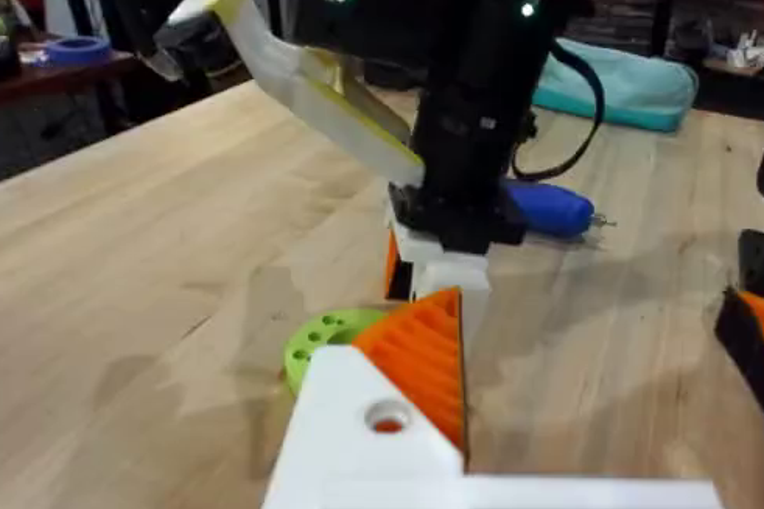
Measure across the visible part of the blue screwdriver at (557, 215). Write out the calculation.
Physical span: about 4.5 cm
Edge pixels: (552, 236), (564, 189)
Apparent span = sqrt((564 - 552)^2 + (236 - 189)^2) = 49 px
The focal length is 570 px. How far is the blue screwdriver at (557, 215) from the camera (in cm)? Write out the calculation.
Depth = focal length * physical span / apparent span = 570 * 4.5 / 49 = 52.3 cm
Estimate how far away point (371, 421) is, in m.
0.108
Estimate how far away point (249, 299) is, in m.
0.438
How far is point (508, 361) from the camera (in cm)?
40.2
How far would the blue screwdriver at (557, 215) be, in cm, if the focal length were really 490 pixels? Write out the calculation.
Depth = focal length * physical span / apparent span = 490 * 4.5 / 49 = 45.0 cm
